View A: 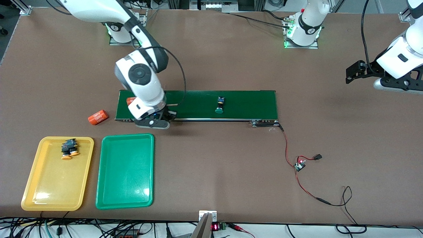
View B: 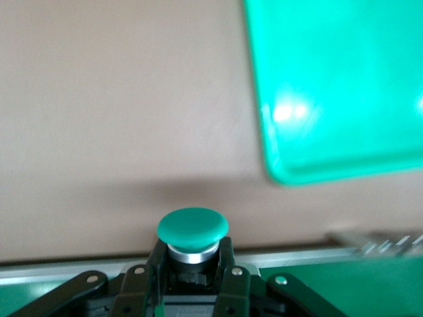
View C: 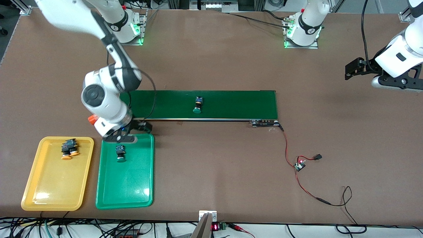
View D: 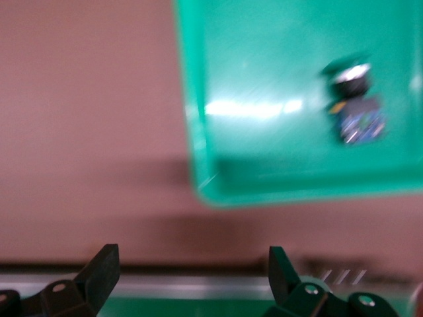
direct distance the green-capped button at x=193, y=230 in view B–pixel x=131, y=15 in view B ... 262mm
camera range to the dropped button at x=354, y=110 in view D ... 231mm
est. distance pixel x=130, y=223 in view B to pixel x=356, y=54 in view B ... 323mm
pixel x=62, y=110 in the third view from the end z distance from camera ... 292mm
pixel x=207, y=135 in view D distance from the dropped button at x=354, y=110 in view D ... 140mm
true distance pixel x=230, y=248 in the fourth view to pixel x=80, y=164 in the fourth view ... 189mm
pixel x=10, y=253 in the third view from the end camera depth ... 298mm
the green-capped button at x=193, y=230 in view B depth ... 146mm
